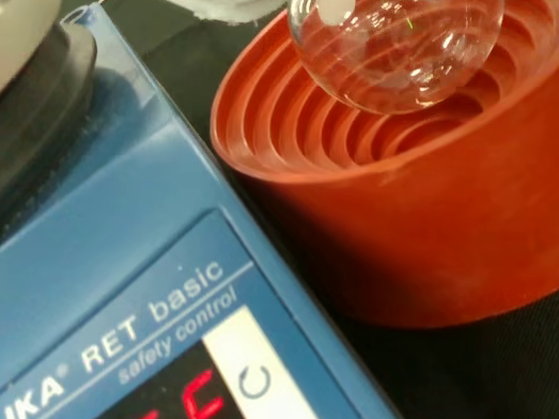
1. Estimate the camera's range to the red ribbed stand @ [459, 195]. Spell it out.
five inches
2. Between pixel [408, 64] and pixel [306, 298], what's closest to the camera?
pixel [306, 298]
3. So how far away from us is pixel [339, 348] in this picture? Spell it out.
four inches
4. Along the viewing direction, how far away is pixel [212, 369]? Spell it out.
four inches
5. Does the gap between the lens and pixel [186, 99] exceed 20 inches? True or false?
false
